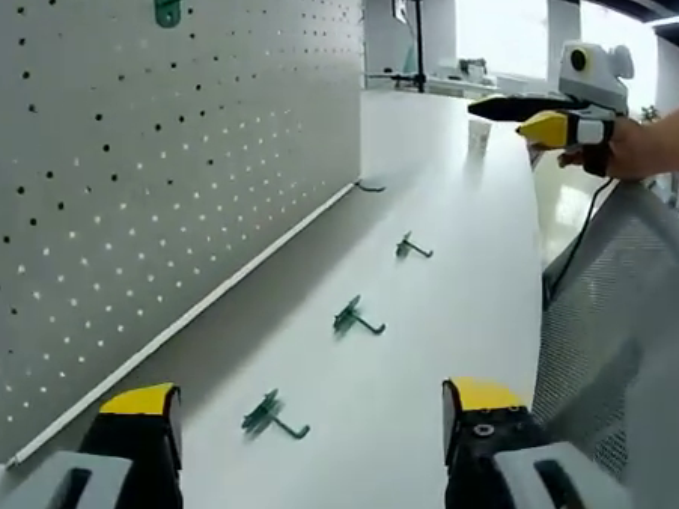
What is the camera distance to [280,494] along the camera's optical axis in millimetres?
180

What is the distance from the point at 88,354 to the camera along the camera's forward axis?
21.0 cm

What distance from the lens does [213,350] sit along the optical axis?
0.289 m

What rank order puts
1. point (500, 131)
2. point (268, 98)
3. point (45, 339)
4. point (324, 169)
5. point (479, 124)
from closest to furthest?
1. point (45, 339)
2. point (268, 98)
3. point (324, 169)
4. point (479, 124)
5. point (500, 131)

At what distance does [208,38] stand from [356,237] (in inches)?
12.63

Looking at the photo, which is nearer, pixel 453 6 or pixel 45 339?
pixel 45 339

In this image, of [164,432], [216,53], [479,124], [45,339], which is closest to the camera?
[164,432]

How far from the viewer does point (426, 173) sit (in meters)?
0.654

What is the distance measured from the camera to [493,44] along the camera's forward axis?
3996mm

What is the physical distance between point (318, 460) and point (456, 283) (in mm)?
256

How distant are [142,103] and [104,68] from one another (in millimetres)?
47

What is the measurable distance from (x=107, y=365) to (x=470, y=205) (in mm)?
580

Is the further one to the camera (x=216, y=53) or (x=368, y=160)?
(x=368, y=160)

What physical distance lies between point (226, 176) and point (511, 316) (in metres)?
0.348

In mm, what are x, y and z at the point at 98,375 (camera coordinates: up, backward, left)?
(-121, -223, 225)

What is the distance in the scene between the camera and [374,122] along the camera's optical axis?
1058 mm

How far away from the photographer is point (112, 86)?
6.68 inches

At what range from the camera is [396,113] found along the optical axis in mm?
1203

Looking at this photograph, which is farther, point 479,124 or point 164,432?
point 479,124

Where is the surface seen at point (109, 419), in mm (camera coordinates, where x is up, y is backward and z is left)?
(-48, -64, 63)

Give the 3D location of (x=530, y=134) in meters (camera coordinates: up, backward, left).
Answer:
(0.093, -0.210, -0.157)

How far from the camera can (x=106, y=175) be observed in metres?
0.193

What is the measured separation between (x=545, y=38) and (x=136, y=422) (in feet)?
19.911
